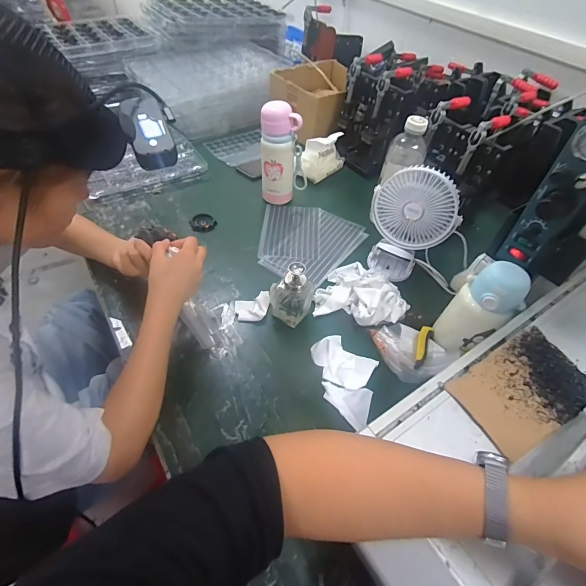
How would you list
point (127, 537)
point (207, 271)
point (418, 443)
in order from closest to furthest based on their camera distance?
point (127, 537) → point (418, 443) → point (207, 271)

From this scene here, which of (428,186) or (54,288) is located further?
(54,288)

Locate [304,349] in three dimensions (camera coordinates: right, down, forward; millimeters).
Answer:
(19, 95, 574)

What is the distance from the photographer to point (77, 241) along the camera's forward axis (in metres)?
0.585

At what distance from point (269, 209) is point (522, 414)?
2.079ft

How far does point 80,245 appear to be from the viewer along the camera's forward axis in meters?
0.589

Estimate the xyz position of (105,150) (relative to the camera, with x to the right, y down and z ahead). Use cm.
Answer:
(-20.7, -15.7, 37.7)

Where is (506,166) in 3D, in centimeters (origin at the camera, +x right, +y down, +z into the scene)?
(54.3, -32.2, 86.6)

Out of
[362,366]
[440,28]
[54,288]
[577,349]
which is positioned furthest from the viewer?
[54,288]

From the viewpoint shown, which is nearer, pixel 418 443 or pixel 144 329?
pixel 418 443

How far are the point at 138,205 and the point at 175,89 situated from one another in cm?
39.6

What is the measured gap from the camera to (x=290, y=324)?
1.987ft

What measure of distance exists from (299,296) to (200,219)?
0.336m

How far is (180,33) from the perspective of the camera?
1.083 metres

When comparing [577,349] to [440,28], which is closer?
[577,349]

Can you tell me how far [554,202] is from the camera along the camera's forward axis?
16.69 inches

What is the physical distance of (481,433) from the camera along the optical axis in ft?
1.176

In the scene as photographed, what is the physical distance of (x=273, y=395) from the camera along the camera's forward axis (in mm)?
523

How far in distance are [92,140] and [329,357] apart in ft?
1.404

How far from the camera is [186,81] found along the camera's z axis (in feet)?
3.310

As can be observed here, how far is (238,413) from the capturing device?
1.641 ft

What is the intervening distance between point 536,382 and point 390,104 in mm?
741

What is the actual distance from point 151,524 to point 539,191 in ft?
1.851
